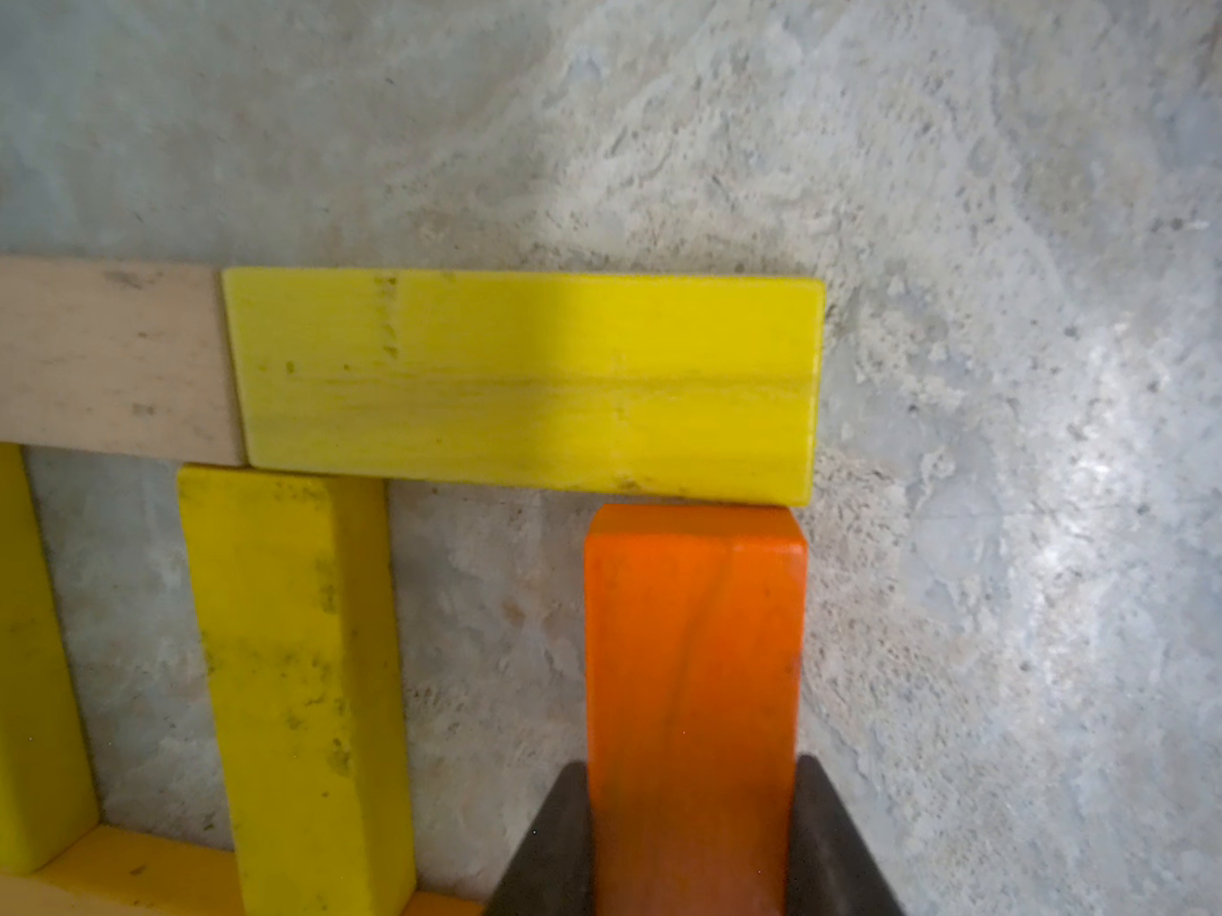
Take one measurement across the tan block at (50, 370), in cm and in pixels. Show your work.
Real span: about 3.0 cm
Opposite edges: (47, 446), (55, 258)
Apparent span = sqrt((55 - 47)^2 + (446 - 258)^2) = 188 px
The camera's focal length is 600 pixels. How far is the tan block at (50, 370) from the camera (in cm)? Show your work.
Distance = focal length * real span / apparent span = 600 * 3.0 / 188 = 9.6 cm
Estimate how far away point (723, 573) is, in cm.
7.8
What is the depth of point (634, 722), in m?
0.08
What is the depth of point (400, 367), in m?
0.09
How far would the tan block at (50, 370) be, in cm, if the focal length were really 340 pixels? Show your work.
Distance = focal length * real span / apparent span = 340 * 3.0 / 188 = 5.4 cm
